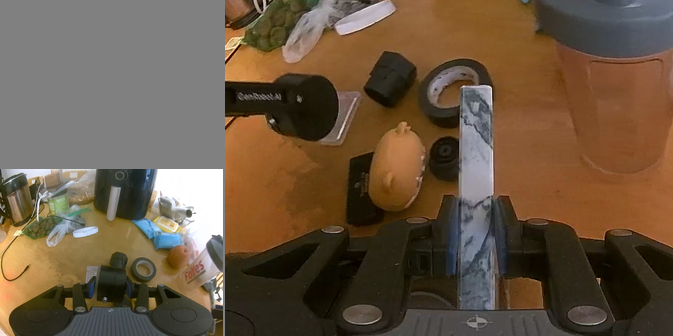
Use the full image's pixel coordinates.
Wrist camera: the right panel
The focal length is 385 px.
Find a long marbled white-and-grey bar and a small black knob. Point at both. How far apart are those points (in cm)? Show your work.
Long marbled white-and-grey bar: pixel (478, 167), depth ~ 12.4 cm
Small black knob: pixel (444, 157), depth ~ 31.9 cm
Difference in the image plane ~ 3.2 cm
Depth difference = 31.9 - 12.4 = 19.5 cm
Total distance = sqrt(difference in the image plane**2 + depth difference**2) = sqrt(3.2**2 + 19.5**2) = 19.8 cm
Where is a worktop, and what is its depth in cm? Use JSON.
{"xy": [517, 45], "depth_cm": 40.1}
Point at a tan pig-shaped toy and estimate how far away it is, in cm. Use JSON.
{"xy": [399, 172], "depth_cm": 29.2}
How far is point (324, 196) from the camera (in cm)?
36.0
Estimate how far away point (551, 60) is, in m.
0.373
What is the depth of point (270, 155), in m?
0.423
